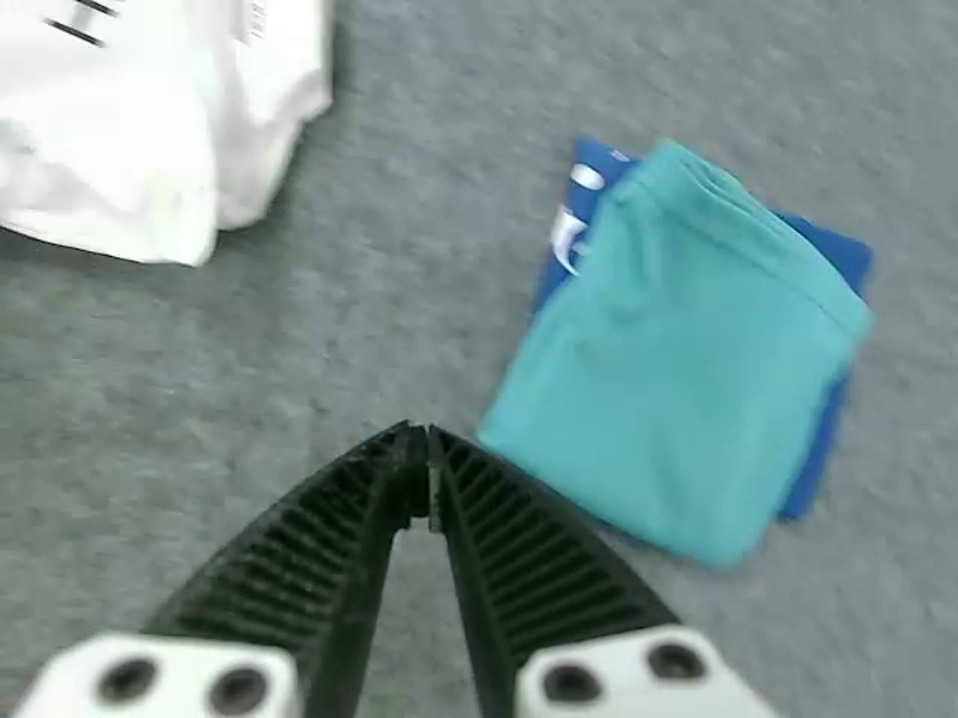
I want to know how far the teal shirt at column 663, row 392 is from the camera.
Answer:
It's roughly 31.4 cm from the lens.
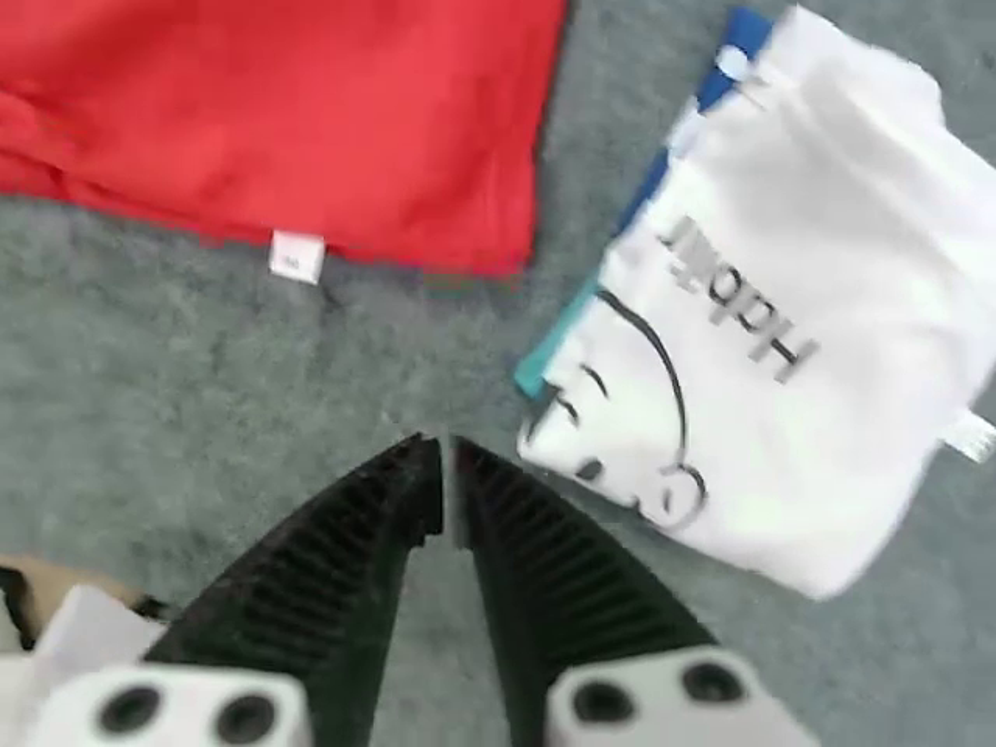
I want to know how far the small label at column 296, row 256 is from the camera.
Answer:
It's roughly 22.8 cm from the lens.
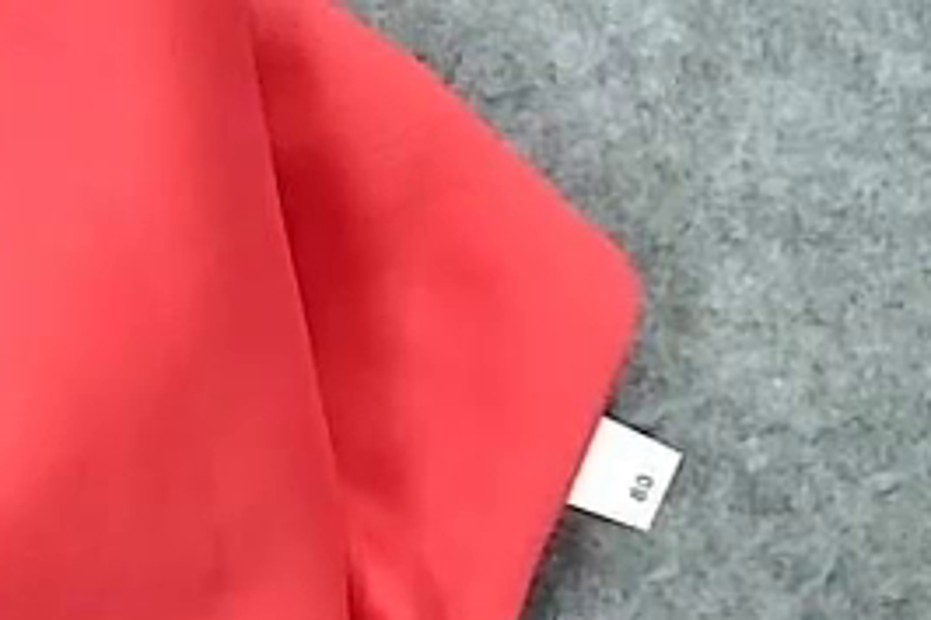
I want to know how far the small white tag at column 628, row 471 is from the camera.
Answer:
It's roughly 25.8 cm from the lens.
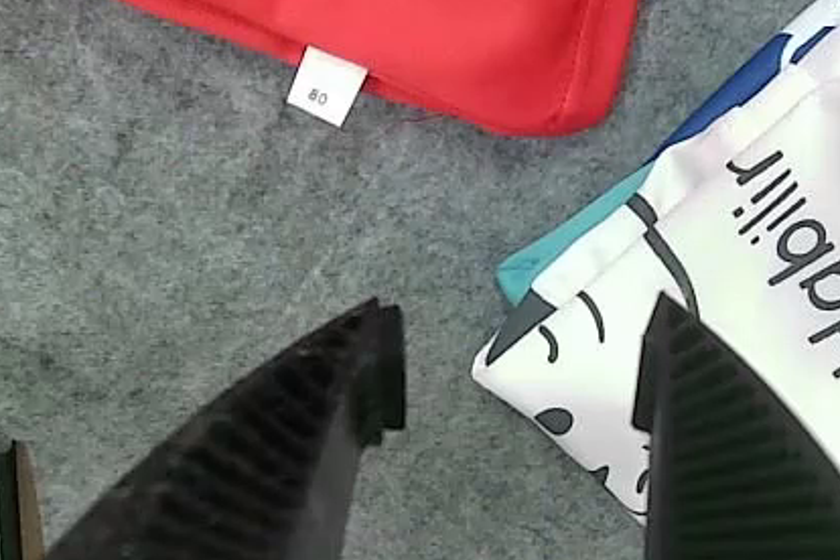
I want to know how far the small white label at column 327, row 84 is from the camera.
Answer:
It's roughly 22.8 cm from the lens.
